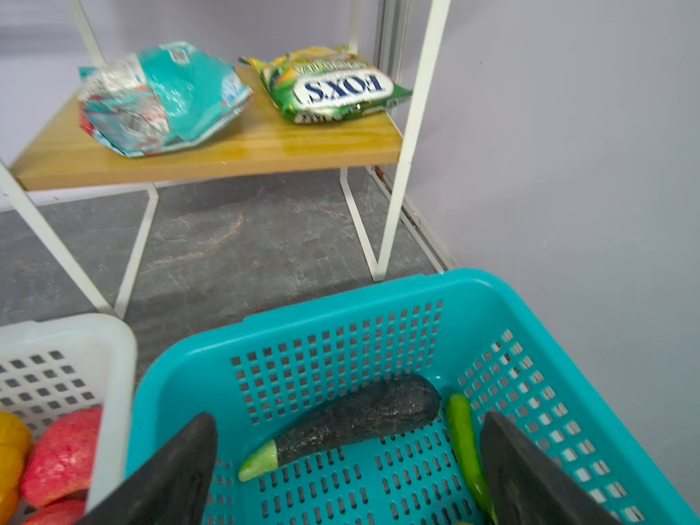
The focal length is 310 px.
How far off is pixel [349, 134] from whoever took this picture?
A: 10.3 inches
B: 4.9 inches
A
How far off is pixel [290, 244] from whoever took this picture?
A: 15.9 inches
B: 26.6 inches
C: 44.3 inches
A
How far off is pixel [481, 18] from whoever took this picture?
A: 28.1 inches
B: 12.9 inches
B
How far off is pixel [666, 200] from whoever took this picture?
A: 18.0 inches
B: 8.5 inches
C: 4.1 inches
B
